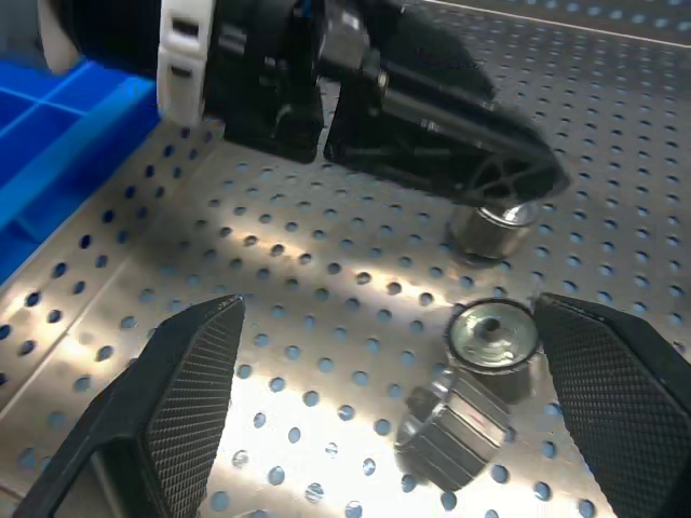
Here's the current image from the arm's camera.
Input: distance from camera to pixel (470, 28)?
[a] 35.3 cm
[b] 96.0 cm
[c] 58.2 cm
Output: a
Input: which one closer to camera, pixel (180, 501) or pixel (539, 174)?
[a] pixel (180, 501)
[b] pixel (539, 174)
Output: a
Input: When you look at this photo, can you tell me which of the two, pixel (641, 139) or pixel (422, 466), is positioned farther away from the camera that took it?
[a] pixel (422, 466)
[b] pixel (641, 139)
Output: b
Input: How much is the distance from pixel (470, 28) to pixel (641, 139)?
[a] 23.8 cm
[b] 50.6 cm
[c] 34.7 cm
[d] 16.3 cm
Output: d
